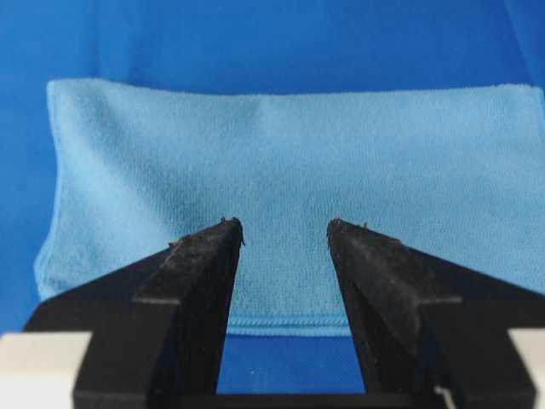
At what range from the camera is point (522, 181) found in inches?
12.51

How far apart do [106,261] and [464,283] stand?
0.787 feet

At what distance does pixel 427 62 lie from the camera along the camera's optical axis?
0.360 m

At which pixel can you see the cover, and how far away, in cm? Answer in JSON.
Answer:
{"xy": [272, 35], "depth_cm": 37.4}

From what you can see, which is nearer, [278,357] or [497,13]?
[278,357]

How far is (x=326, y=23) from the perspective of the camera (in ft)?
1.237

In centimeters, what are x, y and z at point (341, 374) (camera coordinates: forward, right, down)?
(27.7, 3.6, 8.1)

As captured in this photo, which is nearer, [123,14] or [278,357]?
[278,357]

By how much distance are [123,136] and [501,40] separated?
0.252m

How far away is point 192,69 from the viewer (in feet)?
1.192

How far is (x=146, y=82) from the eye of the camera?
14.17 inches

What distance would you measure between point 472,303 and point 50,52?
362 mm

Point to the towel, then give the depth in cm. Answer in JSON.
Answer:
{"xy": [289, 145], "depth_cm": 32.5}

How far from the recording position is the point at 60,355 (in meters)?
0.074

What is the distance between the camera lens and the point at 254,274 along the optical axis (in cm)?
29.8

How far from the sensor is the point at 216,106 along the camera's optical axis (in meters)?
0.337

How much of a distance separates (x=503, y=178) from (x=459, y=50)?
9.8 cm

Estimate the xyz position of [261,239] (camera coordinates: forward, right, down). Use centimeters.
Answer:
(30.7, -0.4, 1.5)
